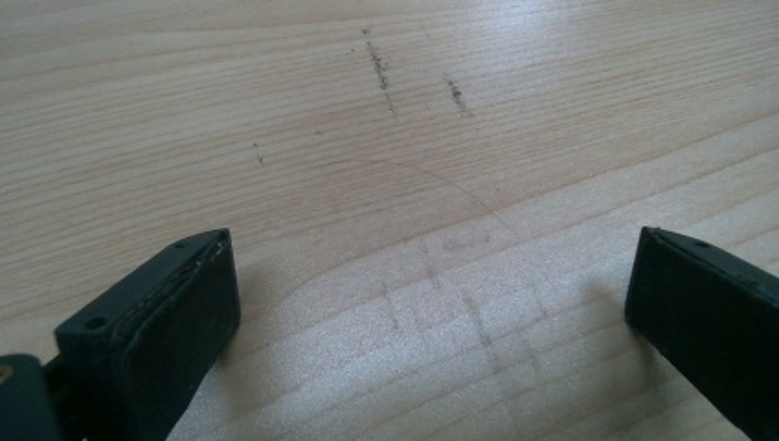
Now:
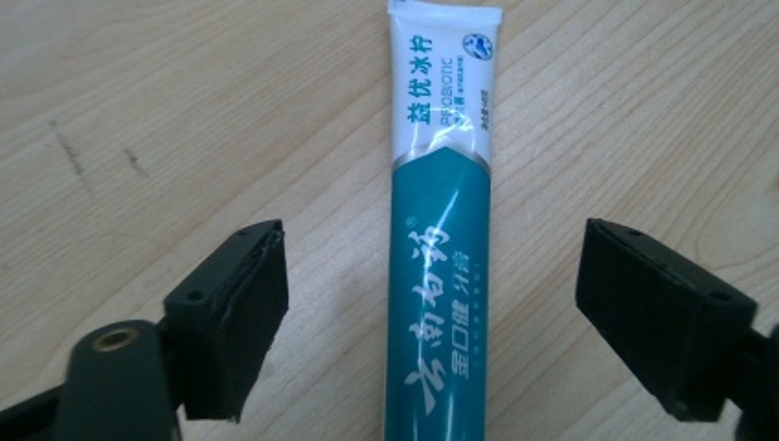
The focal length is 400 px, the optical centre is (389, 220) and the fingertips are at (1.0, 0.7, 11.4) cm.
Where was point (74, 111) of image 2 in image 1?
[393, 27]
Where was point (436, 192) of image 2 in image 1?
out of view
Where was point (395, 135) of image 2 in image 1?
out of view
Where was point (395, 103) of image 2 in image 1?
out of view
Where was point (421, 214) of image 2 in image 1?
out of view
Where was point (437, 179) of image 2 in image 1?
out of view
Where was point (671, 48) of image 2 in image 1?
out of view
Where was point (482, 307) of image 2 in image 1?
out of view
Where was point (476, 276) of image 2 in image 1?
out of view
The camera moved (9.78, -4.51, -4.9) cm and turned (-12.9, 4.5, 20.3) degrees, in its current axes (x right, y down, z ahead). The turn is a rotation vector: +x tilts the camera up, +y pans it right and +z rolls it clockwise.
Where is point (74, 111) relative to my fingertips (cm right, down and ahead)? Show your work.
Same point in image 1: (393, 27)
Lens distortion: small
Without the rotation = (393, 27) rotated by (12.9, -4.5, -20.3) degrees = (265, -82)
Shift in y = -82 − 111 = -193 px
Pixels from centre = -82 − 220 = -302 px
Depth = (focal length × move down − pixels from centre × move ahead) / shift = (400 × (-4.51) − (-302) × (-4.9)) / (-193) = (-1804 − 1479.8) / (-193) = -3283.8 / (-193) = 17.0 cm
Right of the camera ≈ -13.6 cm
Down from the camera ≈ -4.7 cm
Offset = (right, down, depth) − fingertips = (-13.6, -4.7, 17.0) − (1.0, 0.7, 11.4) = (-14.6, -5.4, 5.6) cm
Between the fingers? no
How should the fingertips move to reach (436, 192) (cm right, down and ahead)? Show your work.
Same point in image 1: out of view, so can't triangulate
Depth ≈ 13.1 cm
Right of the camera = (x − centre x) × depth / focal length = (436 − 389) × 13.1 / 400 = 1.5 cm
Down from the camera = (y − centre y) × depth / focal length = (192 − 220) × 13.1 / 400 = -0.9 cm
Offset = (right, down, depth) − fingertips = (1.5, -0.9, 13.1) − (1.0, 0.7, 11.4) = (0.5, -1.6, 1.7) cm
Between the fingers? no
